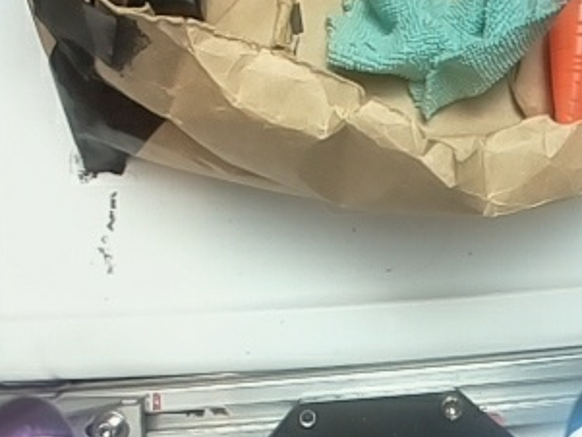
From the viewpoint of this photo, the surface at (130,180) is eleven inches away.
The surface at (194,383) lies at roughly eleven inches from the camera.
Along the camera's viewing axis, the surface at (128,186) is eleven inches out.
The surface at (515,399) is at a depth of eleven inches.
